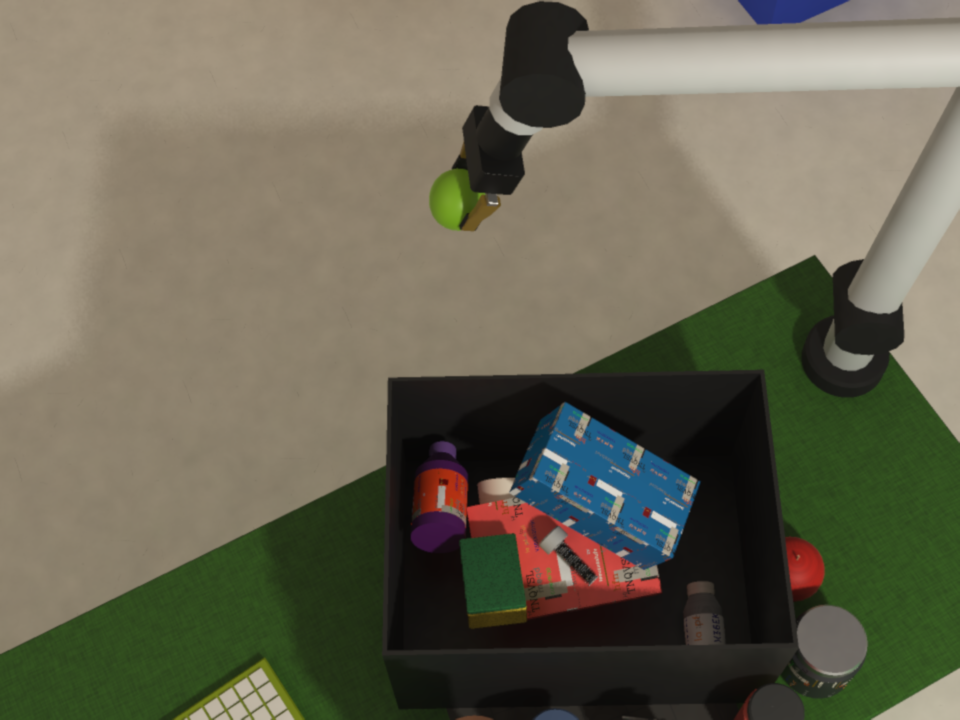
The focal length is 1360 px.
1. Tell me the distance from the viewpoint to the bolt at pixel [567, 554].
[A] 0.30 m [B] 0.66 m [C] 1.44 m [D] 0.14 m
C
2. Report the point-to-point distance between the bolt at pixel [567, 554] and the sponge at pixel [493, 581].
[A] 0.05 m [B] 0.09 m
B
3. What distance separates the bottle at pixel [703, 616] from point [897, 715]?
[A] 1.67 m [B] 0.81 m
B
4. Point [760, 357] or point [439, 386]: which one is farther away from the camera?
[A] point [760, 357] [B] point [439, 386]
A
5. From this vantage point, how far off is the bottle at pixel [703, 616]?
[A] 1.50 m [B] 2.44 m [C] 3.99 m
A
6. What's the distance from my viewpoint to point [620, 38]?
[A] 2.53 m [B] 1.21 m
B
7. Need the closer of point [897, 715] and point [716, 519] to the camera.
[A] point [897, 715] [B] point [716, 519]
B
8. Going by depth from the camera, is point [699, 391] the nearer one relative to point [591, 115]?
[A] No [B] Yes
B
